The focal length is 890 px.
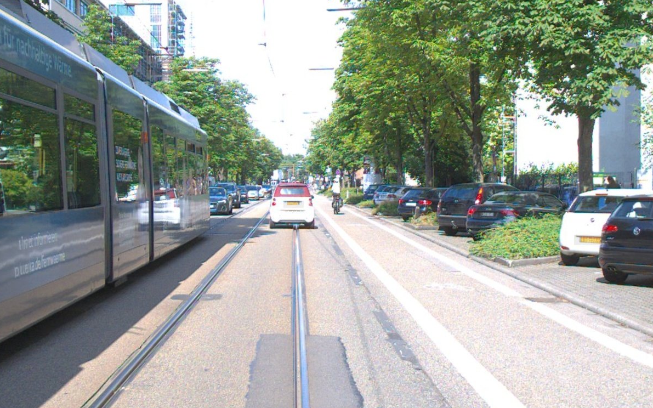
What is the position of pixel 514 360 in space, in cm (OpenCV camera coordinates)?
(172, 136, 817)

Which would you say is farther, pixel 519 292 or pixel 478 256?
pixel 478 256

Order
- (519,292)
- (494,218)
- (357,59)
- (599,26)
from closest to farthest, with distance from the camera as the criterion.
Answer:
(519,292) < (599,26) < (494,218) < (357,59)

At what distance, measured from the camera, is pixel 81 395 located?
651 centimetres

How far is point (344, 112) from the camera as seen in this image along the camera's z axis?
198ft

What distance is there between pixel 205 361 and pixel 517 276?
945 centimetres

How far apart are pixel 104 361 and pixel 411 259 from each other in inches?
473

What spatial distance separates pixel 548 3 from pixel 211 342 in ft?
42.2

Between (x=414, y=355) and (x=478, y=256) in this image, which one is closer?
(x=414, y=355)

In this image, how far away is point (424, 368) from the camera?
7.83 m

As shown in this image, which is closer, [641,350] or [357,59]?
[641,350]

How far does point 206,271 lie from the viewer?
16.0 m

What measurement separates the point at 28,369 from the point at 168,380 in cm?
130

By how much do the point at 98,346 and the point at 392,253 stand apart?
1267 centimetres

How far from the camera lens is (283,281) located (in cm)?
1428

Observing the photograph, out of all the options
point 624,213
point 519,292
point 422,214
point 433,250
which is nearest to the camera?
point 519,292

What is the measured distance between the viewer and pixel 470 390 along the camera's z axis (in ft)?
22.7

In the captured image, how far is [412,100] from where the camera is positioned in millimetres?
48705

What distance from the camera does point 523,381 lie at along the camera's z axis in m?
7.30

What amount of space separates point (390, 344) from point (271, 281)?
583 centimetres

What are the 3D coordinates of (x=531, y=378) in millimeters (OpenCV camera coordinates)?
(1692, 1369, 7366)

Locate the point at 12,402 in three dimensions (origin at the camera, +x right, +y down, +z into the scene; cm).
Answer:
(-220, 133, 619)

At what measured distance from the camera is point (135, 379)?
7.04 m
